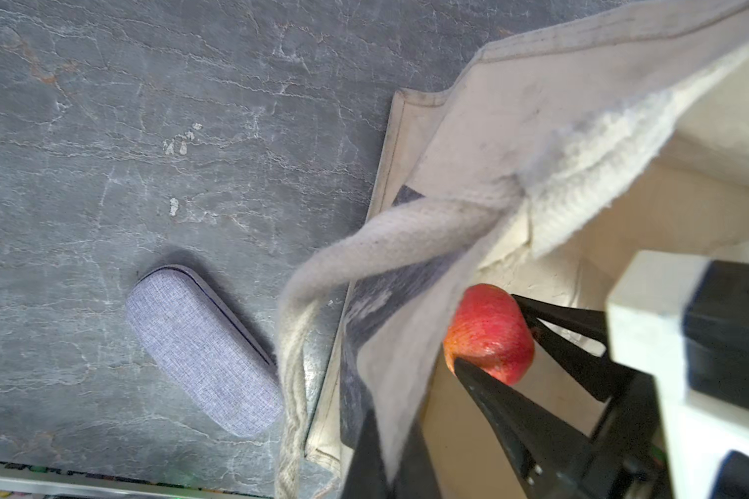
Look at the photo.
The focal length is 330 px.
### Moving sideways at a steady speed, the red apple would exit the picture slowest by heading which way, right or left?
left

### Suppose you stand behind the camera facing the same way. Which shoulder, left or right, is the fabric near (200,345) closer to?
left

